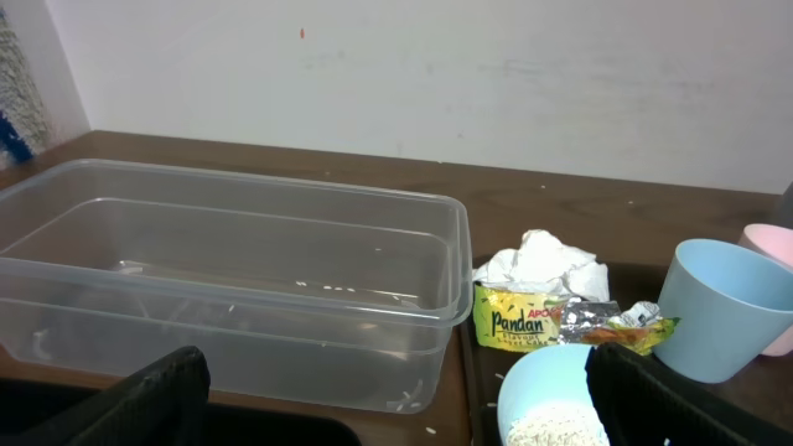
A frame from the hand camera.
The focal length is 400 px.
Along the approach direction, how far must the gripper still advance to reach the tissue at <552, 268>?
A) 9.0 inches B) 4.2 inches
A) 9.0 inches
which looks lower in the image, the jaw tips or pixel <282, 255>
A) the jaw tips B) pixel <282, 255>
A) the jaw tips
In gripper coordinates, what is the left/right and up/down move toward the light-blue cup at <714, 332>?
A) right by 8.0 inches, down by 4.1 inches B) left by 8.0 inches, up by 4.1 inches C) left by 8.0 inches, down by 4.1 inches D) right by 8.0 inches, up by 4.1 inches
A) right by 8.0 inches, down by 4.1 inches
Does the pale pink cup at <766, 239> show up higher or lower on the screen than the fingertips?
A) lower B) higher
B) higher
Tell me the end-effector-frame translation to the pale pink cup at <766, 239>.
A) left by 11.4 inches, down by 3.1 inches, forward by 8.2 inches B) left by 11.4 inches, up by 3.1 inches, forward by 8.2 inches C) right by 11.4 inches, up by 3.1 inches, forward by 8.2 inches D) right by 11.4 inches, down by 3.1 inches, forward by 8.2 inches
D) right by 11.4 inches, down by 3.1 inches, forward by 8.2 inches
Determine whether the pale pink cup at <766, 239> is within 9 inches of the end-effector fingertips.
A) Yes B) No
B) No
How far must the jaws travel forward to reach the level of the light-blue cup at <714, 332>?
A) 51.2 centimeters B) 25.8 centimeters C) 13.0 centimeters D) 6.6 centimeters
C) 13.0 centimeters
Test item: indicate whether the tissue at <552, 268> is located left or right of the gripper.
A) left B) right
B) right
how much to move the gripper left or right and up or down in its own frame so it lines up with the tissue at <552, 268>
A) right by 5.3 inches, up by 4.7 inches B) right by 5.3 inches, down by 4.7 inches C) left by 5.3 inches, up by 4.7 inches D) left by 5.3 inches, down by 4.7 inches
B) right by 5.3 inches, down by 4.7 inches
